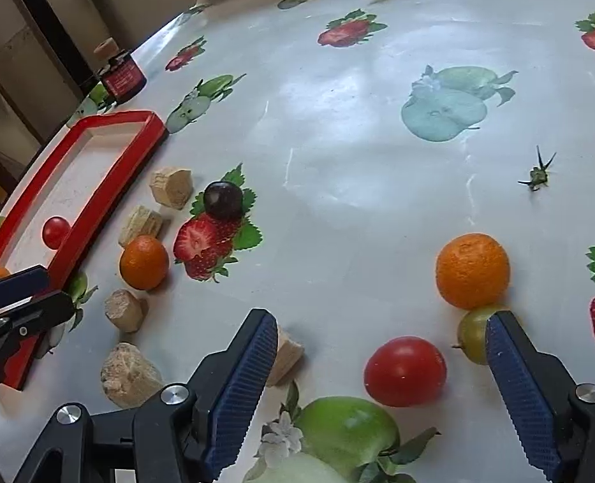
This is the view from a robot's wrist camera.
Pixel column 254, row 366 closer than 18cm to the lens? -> yes
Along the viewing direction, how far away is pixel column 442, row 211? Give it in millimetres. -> Its depth is about 203mm.
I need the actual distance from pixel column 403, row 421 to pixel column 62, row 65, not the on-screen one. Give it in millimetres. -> Around 2216mm, point to point.
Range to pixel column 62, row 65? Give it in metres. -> 1.648m or so.
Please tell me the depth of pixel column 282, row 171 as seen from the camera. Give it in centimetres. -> Close to 27.3cm.
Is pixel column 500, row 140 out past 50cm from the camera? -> no
